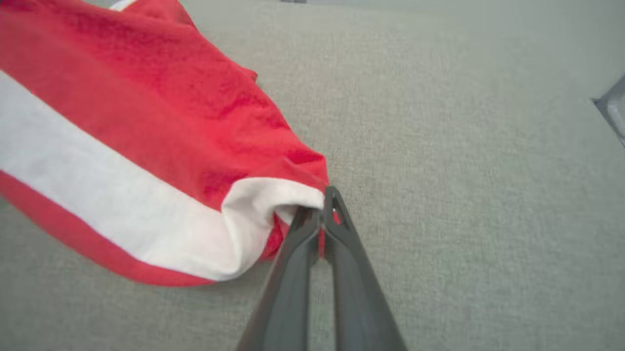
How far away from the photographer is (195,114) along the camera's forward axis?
16.3cm

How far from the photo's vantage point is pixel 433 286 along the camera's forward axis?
124 millimetres

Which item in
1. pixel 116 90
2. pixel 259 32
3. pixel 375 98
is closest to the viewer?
pixel 116 90

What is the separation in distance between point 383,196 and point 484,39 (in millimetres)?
245

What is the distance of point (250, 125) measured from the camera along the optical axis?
6.38 inches

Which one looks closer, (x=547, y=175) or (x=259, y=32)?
(x=547, y=175)

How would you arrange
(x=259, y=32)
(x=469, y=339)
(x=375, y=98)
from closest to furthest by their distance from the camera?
(x=469, y=339)
(x=375, y=98)
(x=259, y=32)

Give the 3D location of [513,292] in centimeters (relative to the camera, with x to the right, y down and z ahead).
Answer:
(10.4, 6.2, 12.1)

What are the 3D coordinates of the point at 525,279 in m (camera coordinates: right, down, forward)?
(0.113, 0.056, 0.124)

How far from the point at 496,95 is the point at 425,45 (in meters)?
0.088

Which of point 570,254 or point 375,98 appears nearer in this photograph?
point 570,254

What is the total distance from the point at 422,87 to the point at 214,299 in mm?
217

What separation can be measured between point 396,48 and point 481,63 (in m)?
0.083

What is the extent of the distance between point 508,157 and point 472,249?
80mm

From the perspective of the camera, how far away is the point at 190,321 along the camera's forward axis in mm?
119

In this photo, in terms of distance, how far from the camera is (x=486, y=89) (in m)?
0.208

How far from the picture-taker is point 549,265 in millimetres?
128

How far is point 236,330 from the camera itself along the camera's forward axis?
0.384ft

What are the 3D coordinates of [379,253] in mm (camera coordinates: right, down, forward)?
(37, 44, 132)

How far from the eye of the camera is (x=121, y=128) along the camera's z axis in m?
0.140

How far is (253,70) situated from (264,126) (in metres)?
0.082

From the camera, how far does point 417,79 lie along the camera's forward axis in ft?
0.693

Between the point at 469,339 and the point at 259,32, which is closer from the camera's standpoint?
the point at 469,339
